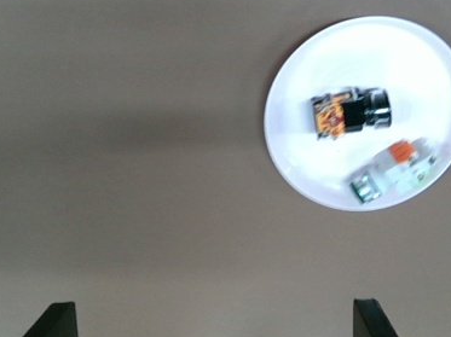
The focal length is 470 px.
Q1. Compute the lateral displacement of the white plate @ (394, 54) from the center of the fingertips. Answer in m. A rough figure will do.
A1. 0.15 metres to the right

Q2. How far in front of the tool tip does the white plate @ (394, 54) sit along the gripper's pointing direction, ignoring sideways offset (m)? A rough figure will do.
A2. Approx. 0.26 metres

